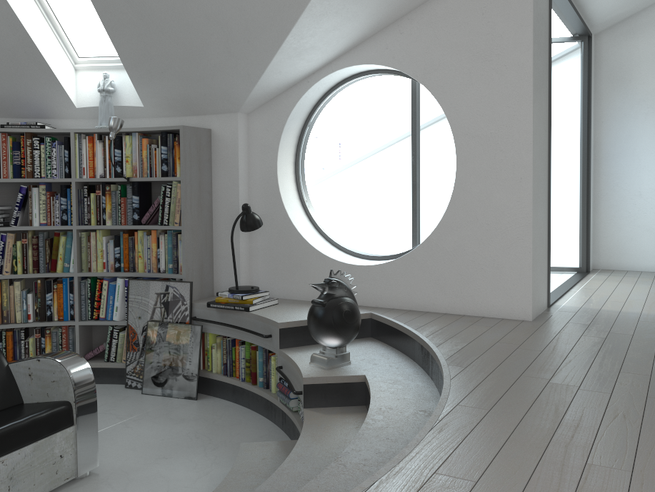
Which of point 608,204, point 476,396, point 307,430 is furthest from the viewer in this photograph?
point 608,204

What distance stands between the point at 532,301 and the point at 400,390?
132cm

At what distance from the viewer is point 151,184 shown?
17.5 feet

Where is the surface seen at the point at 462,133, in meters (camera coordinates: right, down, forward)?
(0.91, -0.76, 4.22)

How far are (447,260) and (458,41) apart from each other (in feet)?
4.87

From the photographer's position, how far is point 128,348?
5.07 metres

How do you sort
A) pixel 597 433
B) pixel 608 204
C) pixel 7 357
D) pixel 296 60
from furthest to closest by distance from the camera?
pixel 608 204, pixel 7 357, pixel 296 60, pixel 597 433

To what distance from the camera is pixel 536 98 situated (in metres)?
4.08

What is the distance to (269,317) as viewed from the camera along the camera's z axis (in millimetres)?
4304

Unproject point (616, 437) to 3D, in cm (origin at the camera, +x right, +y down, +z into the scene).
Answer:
(99, 65, 219)

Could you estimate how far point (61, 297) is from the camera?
5.16m

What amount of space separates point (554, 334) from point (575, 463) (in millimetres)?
1828

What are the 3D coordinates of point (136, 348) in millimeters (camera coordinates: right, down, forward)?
(-1505, 803, 5048)

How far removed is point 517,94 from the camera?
4022 millimetres

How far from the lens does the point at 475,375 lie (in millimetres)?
2923

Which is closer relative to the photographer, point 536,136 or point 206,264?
point 536,136

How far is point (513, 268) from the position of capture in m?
4.13

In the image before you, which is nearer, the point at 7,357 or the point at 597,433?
the point at 597,433

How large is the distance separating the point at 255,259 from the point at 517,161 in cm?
223

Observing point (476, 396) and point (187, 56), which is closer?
point (476, 396)

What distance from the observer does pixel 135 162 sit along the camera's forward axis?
5.02 m

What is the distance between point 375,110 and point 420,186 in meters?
7.57

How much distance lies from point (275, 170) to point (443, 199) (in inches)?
1458
